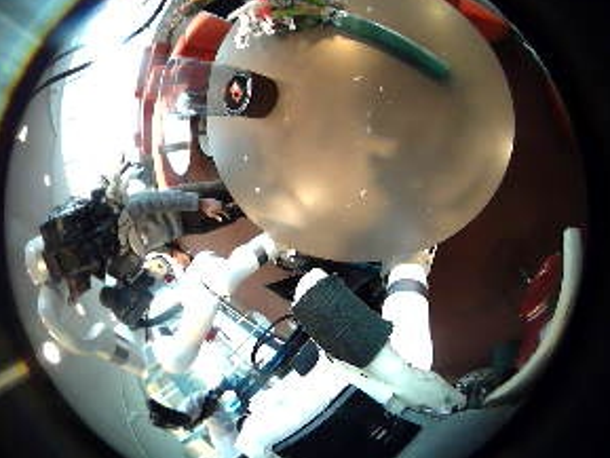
What's the range from the camera to the surface at x=427, y=212, in centimeters? Round it. Number only.
27
Estimate how far from the lens the surface at x=323, y=224 is. Answer in centimeters. Round it. Number only.
41
Given 20 cm, is the round table at x=374, y=169 nearer the camera than that?
no
